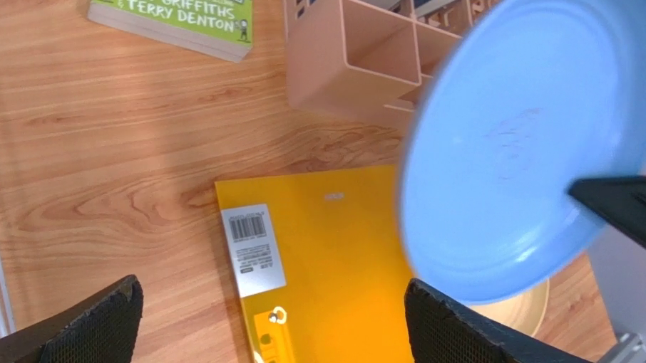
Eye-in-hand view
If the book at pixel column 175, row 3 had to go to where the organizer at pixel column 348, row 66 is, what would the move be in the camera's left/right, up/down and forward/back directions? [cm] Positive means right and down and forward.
[13.7, 5.3, -0.6]

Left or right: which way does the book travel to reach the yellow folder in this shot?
right

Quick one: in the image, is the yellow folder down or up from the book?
down

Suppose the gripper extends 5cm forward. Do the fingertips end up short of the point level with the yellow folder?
Yep.

